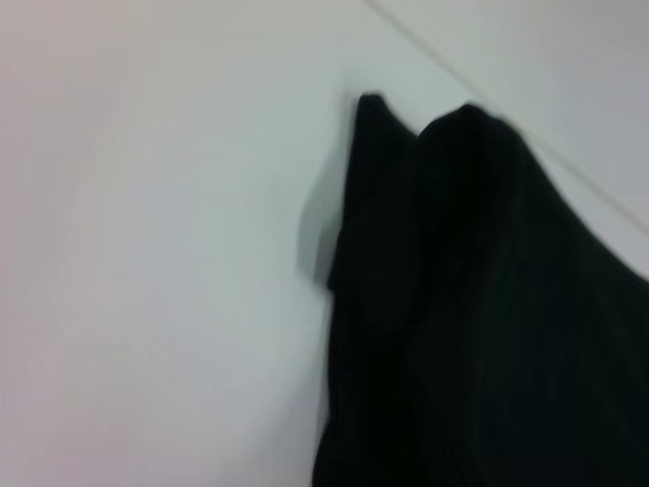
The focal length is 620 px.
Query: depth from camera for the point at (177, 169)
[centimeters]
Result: 22.1 centimeters
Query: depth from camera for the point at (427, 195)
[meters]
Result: 0.286 meters
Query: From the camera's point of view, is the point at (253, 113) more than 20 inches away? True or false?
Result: false
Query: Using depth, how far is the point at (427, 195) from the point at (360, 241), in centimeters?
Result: 4.8 centimeters
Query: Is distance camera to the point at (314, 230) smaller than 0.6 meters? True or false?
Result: true
